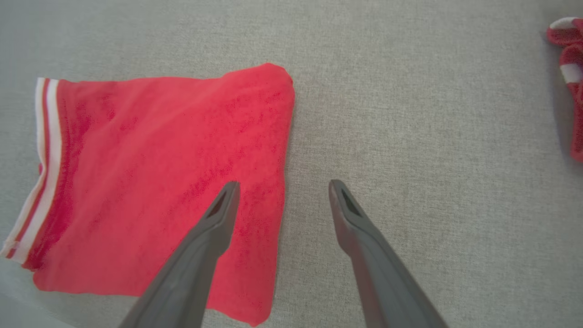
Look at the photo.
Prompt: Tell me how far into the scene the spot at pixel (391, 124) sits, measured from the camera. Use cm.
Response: 17.1 cm

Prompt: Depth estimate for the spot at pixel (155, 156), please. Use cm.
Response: 16.1 cm

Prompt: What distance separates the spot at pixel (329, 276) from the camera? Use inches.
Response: 6.1 in

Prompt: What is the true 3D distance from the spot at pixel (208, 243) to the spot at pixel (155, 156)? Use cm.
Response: 11.7 cm

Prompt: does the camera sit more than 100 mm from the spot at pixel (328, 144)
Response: Yes

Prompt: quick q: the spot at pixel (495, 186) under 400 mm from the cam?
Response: Yes

